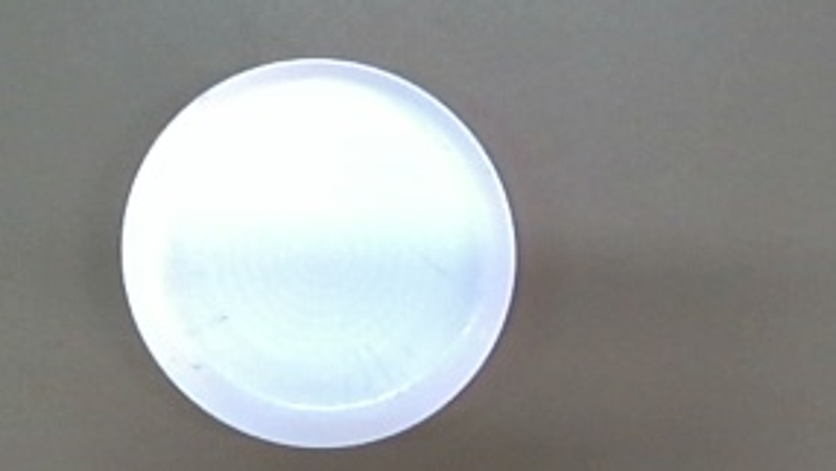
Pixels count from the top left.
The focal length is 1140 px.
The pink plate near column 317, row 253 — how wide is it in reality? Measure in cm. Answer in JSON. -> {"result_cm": 18.8}
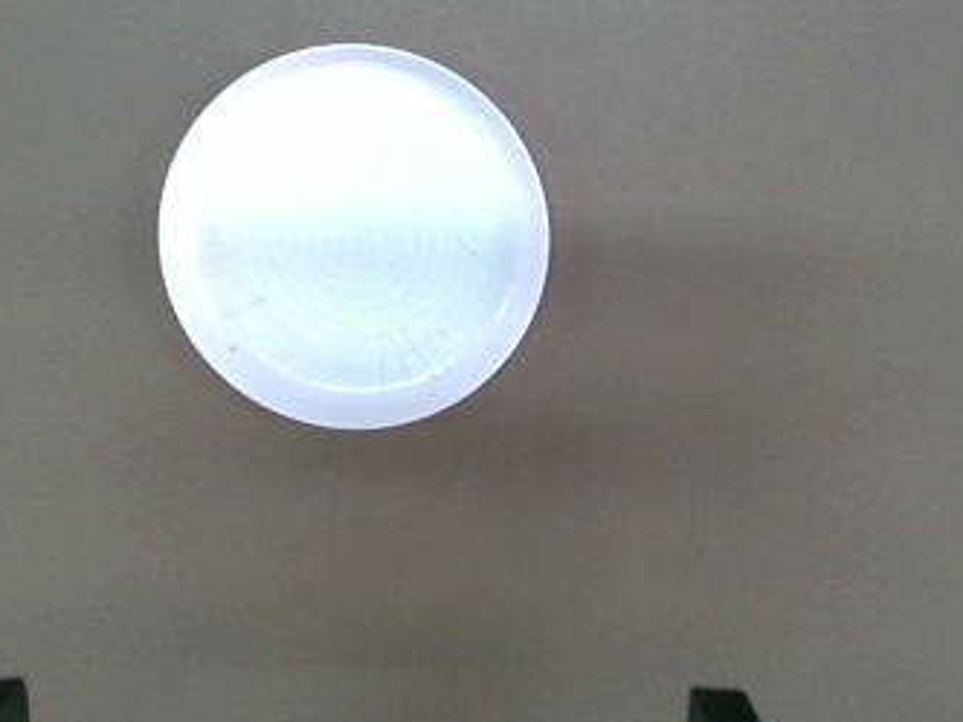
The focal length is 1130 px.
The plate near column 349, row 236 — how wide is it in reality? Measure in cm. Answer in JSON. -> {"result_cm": 18.7}
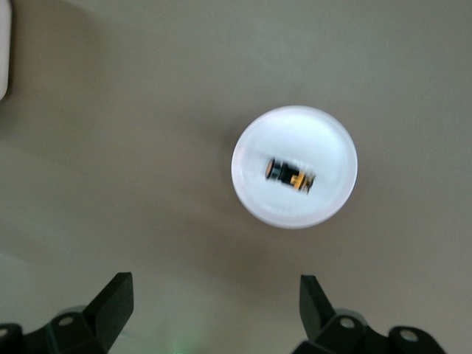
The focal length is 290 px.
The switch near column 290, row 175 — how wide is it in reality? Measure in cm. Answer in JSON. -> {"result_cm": 2.9}
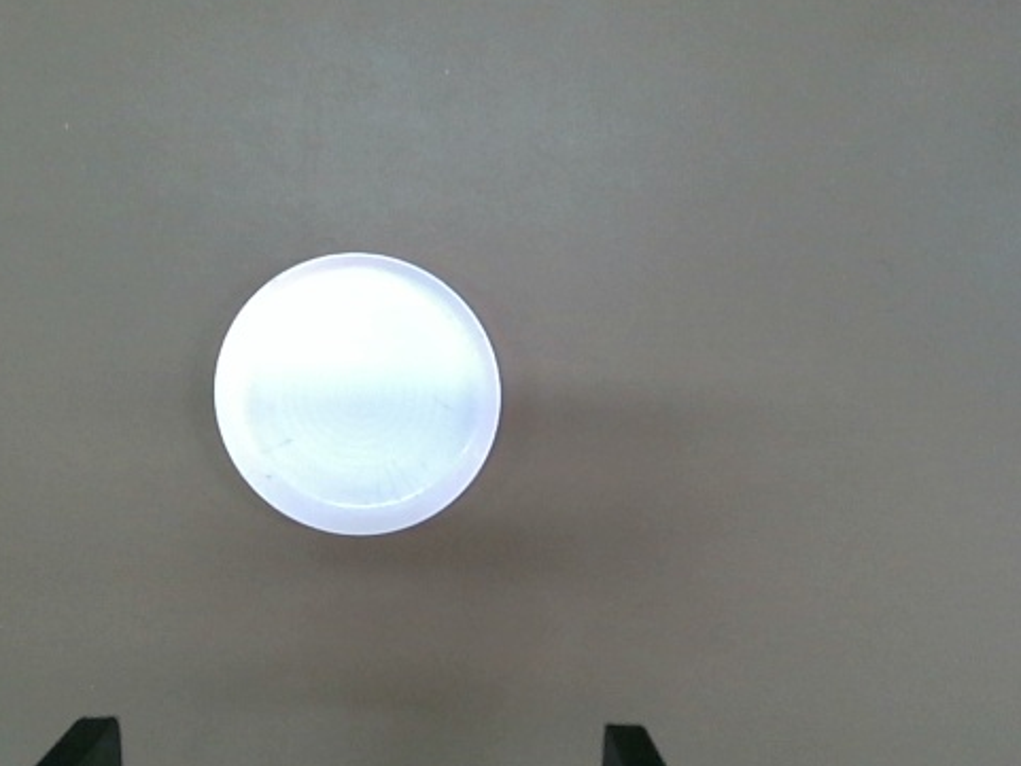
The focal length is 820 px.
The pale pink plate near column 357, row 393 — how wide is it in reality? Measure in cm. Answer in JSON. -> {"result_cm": 18.6}
